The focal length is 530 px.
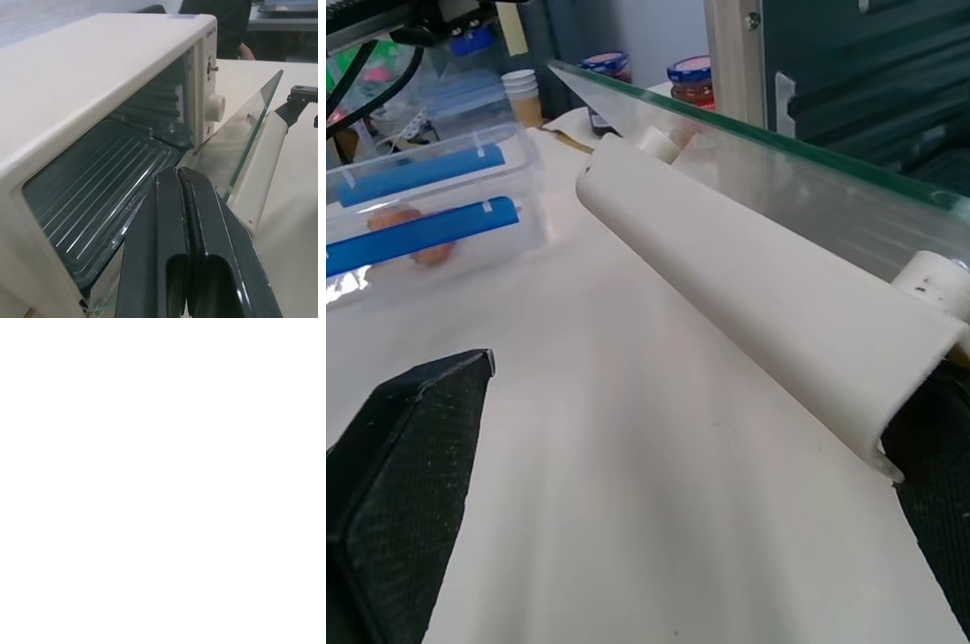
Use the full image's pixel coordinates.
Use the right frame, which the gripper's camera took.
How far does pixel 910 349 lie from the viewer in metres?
0.071

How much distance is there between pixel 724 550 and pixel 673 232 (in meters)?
0.124

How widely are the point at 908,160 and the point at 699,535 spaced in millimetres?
247

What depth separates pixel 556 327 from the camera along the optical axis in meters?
0.322

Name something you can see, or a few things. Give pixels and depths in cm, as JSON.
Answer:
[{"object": "white bar handle", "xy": [756, 309], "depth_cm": 9.3}, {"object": "food container", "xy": [405, 223], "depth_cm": 35.5}]

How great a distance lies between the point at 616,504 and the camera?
212mm

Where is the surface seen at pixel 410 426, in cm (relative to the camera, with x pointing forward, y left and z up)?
(6.9, 3.1, -1.4)

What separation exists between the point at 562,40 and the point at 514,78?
113 mm

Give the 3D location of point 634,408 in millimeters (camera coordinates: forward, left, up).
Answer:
(253, 7, -41)

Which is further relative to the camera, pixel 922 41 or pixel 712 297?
pixel 922 41

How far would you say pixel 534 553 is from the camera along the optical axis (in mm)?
203

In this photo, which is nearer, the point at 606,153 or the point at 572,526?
the point at 606,153

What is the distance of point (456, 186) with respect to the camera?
0.355m

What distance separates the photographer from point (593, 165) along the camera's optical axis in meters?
0.151

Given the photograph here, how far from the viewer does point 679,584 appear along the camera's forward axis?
0.181 m

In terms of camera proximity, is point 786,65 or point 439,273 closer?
point 786,65

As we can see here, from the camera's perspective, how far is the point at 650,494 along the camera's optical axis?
212 millimetres

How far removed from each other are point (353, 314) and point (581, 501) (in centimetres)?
26.7
